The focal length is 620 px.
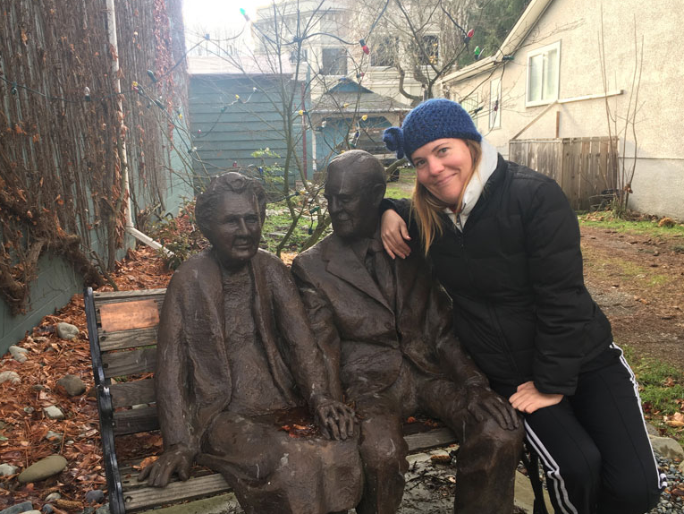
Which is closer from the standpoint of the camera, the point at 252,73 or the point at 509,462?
the point at 509,462

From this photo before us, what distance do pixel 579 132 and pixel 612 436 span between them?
1334 cm

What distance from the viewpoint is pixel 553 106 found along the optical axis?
15.4 metres

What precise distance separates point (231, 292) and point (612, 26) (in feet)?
41.8

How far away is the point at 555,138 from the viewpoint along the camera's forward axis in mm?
15100

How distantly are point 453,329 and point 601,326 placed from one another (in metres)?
0.65

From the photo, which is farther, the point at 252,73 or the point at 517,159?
the point at 517,159

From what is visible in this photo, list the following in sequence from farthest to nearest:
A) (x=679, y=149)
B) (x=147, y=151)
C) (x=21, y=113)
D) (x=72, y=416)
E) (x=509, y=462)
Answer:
(x=679, y=149) > (x=147, y=151) > (x=21, y=113) > (x=72, y=416) > (x=509, y=462)

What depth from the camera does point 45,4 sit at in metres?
5.45

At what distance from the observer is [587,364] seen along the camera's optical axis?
2.59 metres

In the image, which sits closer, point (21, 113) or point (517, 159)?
point (21, 113)

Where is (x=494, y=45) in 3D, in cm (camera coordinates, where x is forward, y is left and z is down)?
(2088, -507, -705)

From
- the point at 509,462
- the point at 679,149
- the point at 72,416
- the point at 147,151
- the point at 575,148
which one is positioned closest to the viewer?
the point at 509,462

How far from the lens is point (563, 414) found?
248cm

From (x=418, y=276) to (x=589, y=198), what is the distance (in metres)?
11.5

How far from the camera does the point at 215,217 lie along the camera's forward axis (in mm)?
2583

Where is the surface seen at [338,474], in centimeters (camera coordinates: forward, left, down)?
(223, 1, 79)

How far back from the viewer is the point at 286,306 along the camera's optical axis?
9.03ft

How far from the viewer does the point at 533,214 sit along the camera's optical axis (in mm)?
2489

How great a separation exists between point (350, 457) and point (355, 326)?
2.58ft

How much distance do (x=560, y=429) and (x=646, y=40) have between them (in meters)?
11.6

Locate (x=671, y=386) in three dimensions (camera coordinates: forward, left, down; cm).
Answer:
(460, -245, 96)

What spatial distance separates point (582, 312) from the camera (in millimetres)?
2449
